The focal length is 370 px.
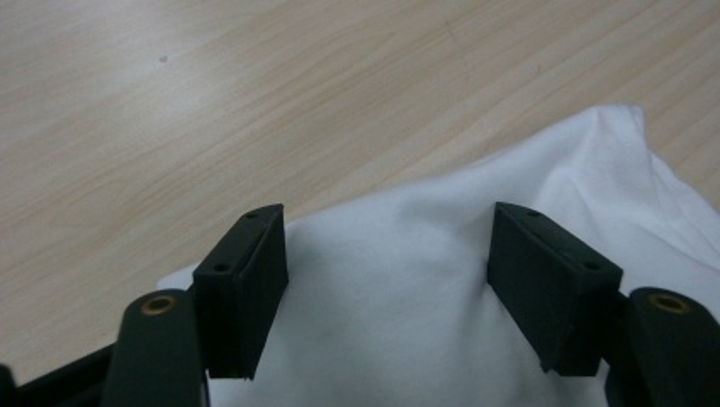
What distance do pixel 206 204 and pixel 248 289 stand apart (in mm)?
77

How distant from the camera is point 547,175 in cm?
11.1

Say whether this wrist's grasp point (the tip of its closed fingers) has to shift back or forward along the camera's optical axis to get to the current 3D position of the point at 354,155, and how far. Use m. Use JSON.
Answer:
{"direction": "forward", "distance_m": 0.030}

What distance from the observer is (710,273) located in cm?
9.2

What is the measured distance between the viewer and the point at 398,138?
14.4cm

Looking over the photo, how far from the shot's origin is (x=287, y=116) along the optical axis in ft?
0.502

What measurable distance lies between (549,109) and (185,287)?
0.490 feet

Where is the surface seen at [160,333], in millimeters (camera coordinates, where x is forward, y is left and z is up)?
(57, 31, -20)

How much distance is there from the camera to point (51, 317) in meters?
0.125

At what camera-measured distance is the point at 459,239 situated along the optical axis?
0.342 ft

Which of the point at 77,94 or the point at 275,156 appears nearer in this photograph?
the point at 275,156

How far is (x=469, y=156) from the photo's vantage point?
13.8 centimetres

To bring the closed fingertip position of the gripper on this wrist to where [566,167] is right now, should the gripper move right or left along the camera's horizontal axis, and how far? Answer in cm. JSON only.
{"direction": "right", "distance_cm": 5.3}

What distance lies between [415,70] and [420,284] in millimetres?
100

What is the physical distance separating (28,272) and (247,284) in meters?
0.116

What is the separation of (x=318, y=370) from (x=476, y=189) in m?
0.065

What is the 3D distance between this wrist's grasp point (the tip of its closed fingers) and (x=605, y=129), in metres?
0.074

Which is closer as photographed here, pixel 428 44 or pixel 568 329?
pixel 568 329

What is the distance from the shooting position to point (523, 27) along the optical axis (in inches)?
6.44

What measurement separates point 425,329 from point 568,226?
49 millimetres

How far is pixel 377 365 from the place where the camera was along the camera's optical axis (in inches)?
3.56

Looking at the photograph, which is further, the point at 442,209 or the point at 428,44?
the point at 428,44

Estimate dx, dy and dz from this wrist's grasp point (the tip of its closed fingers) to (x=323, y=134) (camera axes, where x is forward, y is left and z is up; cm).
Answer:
(3.5, 2.4, 3.4)

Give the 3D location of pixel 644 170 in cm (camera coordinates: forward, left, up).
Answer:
(10.7, -8.4, 1.0)

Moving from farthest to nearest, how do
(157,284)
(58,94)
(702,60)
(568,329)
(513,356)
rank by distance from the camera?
(58,94) > (702,60) > (157,284) > (513,356) > (568,329)

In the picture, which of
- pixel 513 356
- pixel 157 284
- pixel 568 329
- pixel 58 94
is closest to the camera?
pixel 568 329

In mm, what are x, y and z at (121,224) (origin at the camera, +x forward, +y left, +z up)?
(138, 89, -8)
